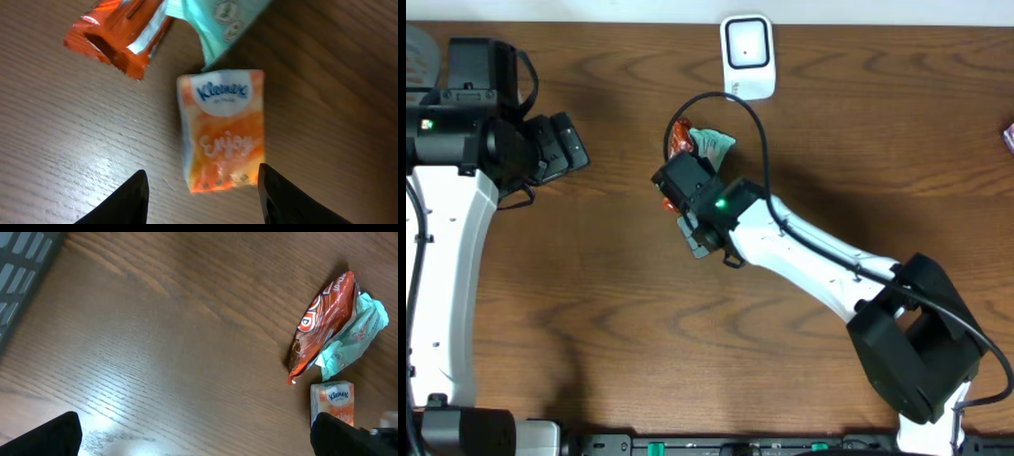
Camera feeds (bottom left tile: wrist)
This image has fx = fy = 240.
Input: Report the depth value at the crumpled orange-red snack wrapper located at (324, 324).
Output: 31.5 centimeters
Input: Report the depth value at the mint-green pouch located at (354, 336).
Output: 30.4 centimeters
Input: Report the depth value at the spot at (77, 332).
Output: 29.9 centimeters
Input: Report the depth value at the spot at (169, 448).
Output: 33.0 centimeters
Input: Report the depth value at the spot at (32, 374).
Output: 29.7 centimeters
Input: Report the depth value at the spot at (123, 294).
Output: 30.2 centimeters
